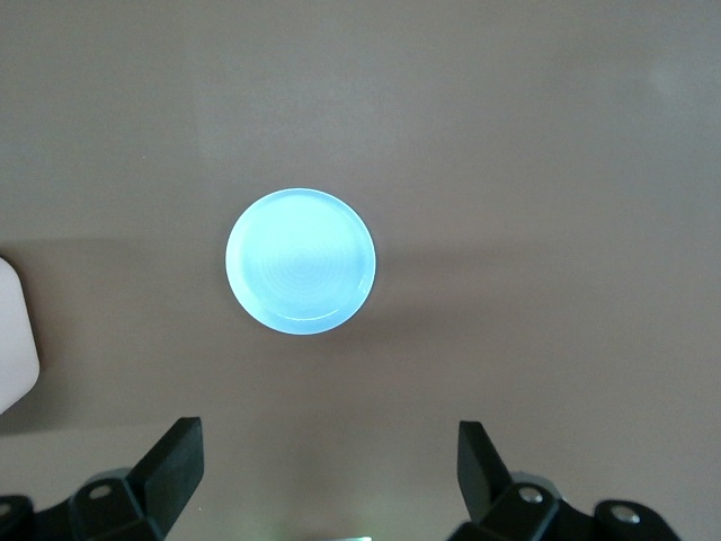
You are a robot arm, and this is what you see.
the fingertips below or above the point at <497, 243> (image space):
below
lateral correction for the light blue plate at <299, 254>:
left
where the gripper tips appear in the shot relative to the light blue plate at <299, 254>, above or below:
below
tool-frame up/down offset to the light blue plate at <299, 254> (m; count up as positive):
0.04
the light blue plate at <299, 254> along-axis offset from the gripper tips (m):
0.39
